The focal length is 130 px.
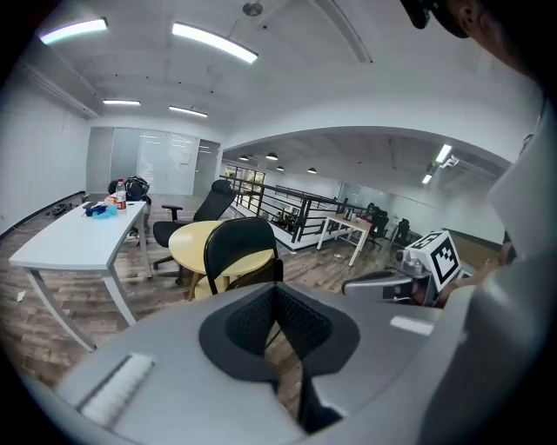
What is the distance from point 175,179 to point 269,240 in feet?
17.055

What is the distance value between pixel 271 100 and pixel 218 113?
259.5cm

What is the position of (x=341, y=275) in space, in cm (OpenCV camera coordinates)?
(105.4, 87.2, 181.3)

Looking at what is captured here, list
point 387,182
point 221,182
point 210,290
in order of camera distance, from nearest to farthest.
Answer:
1. point 210,290
2. point 221,182
3. point 387,182

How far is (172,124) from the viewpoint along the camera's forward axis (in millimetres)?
3327

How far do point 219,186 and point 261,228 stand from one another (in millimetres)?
1010

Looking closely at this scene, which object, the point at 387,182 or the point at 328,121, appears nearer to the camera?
the point at 328,121

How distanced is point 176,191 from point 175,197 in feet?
1.424

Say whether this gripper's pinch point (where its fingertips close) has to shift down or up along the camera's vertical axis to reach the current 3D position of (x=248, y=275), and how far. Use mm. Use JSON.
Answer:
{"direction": "down", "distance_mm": 191}

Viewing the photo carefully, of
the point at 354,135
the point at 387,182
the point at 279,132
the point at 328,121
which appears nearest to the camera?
the point at 328,121

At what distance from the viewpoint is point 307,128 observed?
2002 millimetres

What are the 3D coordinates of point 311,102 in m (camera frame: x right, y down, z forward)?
(0.694, -2.157, 1.908)

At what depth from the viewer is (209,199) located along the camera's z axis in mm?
1506

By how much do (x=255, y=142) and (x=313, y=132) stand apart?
6.426ft

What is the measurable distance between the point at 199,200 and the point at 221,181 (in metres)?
3.586

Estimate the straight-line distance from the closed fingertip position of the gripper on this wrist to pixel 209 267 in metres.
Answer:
0.411

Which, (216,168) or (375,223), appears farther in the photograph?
(216,168)

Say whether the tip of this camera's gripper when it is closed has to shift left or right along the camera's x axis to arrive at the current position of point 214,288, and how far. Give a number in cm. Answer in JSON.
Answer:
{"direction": "left", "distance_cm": 22.8}

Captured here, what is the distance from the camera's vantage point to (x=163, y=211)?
2.726 metres

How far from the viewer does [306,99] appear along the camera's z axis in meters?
1.966

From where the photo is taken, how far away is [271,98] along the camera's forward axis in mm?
2684

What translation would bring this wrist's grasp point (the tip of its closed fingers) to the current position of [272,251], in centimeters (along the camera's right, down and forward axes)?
(-1.3, 13.2, 62.1)

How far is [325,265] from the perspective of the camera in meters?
2.026

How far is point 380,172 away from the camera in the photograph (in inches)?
184.39

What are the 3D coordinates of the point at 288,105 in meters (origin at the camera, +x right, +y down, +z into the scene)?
(0.324, -2.481, 2.322)

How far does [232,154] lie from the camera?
15.806 feet

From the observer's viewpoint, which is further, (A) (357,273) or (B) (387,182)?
(B) (387,182)
